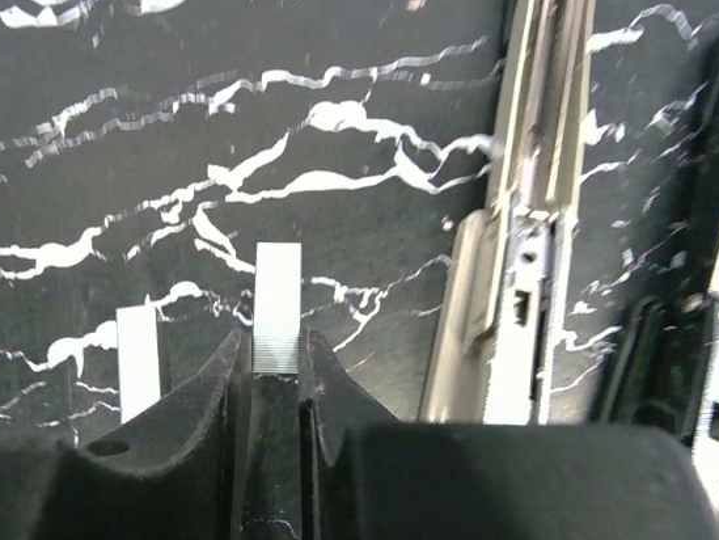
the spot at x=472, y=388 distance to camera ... 16.6 cm
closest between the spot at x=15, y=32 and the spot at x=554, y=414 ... the spot at x=554, y=414
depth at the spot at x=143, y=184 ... 19.4 cm
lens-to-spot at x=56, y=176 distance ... 19.2 cm
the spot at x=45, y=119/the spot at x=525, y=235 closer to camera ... the spot at x=525, y=235
